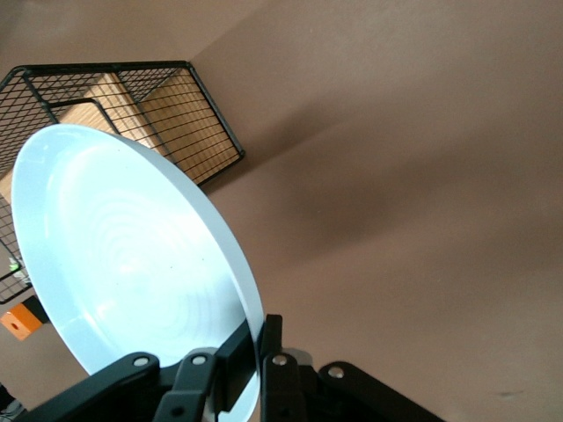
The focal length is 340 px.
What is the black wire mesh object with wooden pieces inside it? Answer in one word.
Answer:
Basket
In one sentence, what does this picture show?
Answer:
A black gripper holds a pale bluish-white round dish by its rim, with a black wire basket containing wooden pieces behind it on a plain brownish surface.
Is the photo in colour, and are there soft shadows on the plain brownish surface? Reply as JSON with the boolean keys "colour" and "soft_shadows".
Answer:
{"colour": true, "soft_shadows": true}
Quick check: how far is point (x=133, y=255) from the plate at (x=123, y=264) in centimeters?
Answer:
approx. 1.3 cm
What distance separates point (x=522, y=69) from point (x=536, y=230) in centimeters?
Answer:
approx. 19.9 cm
